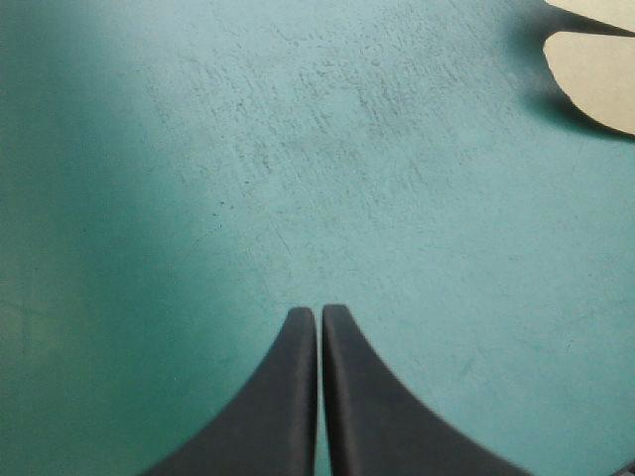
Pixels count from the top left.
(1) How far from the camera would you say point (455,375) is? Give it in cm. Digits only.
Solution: 36.5
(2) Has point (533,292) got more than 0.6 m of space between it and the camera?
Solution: no
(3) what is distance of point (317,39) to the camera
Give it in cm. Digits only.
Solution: 53.7
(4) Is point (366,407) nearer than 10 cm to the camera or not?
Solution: yes
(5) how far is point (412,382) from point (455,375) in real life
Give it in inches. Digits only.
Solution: 1.3
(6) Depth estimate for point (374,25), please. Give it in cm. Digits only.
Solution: 54.5
